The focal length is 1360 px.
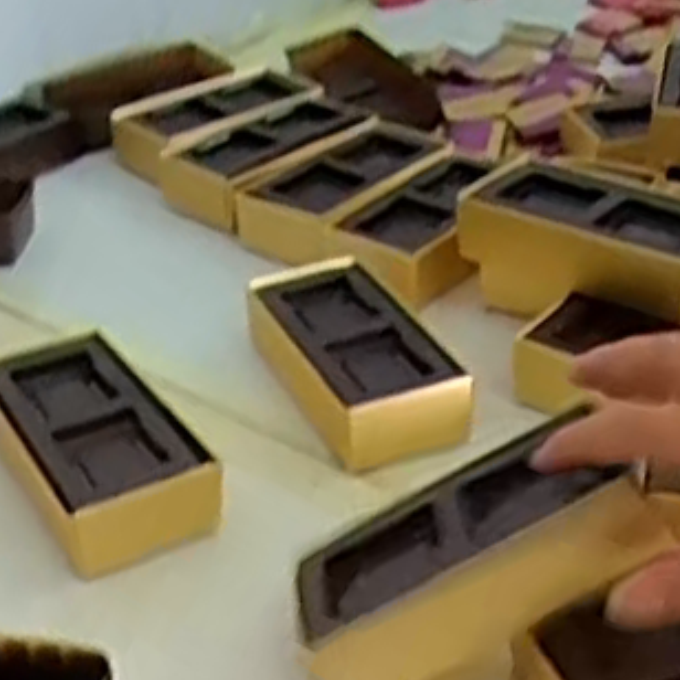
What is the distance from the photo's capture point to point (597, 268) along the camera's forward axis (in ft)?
1.893

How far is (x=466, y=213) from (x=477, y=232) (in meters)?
0.011

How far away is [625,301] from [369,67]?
0.332 m

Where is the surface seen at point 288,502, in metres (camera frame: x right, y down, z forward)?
(-0.020, 0.063, 0.528)

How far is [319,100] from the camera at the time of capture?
2.664ft

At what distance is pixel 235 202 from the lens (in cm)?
68.7

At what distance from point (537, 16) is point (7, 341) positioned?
543mm

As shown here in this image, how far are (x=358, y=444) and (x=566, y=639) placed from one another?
0.462 feet

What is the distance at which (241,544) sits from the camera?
0.512m

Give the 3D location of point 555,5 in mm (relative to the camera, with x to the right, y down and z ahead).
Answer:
(164, -255, 1036)

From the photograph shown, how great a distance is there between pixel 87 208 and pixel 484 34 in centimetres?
40.8

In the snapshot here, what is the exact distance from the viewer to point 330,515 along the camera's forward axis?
0.515 m

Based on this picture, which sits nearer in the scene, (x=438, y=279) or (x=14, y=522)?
(x=14, y=522)

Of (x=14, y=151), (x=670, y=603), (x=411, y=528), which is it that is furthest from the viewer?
(x=14, y=151)

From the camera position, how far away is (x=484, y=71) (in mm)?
859

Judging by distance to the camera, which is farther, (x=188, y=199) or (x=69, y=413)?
(x=188, y=199)

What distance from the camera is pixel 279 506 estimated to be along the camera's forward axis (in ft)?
1.728

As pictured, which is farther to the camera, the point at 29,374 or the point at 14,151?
the point at 14,151

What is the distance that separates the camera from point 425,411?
1.734 ft

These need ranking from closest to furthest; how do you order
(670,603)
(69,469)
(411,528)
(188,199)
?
(670,603) < (411,528) < (69,469) < (188,199)

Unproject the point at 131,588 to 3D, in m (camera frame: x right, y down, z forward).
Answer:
(-0.076, 0.090, 0.492)

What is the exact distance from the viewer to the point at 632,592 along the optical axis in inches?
15.00

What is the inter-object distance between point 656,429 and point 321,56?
531 mm
